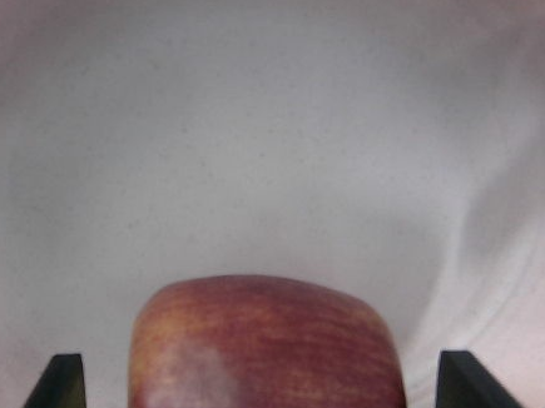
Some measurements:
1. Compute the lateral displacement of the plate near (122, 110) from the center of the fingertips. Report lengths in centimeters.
left: 3.6 cm
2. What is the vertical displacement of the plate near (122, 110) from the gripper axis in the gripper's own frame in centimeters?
up: 6.8 cm
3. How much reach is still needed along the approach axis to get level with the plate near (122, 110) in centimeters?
0.5 cm
